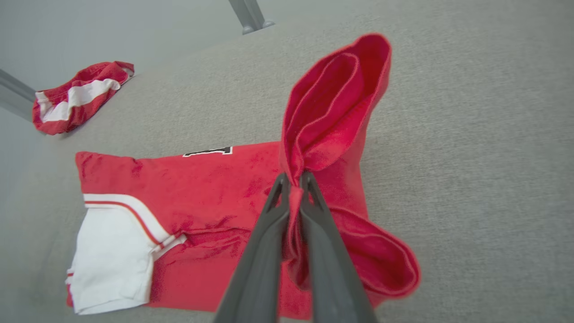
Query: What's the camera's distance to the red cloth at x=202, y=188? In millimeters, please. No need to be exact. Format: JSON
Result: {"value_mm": 228}
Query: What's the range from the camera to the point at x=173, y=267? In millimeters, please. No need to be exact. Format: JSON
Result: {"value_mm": 211}
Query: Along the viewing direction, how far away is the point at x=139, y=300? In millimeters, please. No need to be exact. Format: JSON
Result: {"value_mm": 201}
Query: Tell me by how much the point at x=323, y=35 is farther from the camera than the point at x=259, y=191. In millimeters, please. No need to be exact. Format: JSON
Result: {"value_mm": 95}
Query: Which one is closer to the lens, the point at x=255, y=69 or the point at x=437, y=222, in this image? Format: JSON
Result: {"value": "point at x=437, y=222"}
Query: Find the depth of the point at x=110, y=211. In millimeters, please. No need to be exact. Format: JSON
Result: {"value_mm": 247}
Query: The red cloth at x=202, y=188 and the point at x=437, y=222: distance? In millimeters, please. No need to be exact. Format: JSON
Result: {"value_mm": 211}
